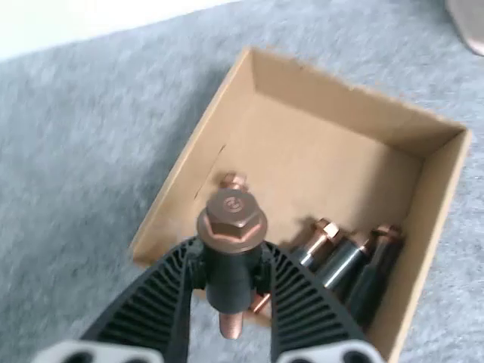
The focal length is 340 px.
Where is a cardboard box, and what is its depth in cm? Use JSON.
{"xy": [350, 155], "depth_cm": 25.9}
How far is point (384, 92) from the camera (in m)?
0.275
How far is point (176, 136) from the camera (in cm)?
27.5
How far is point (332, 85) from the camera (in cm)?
23.0
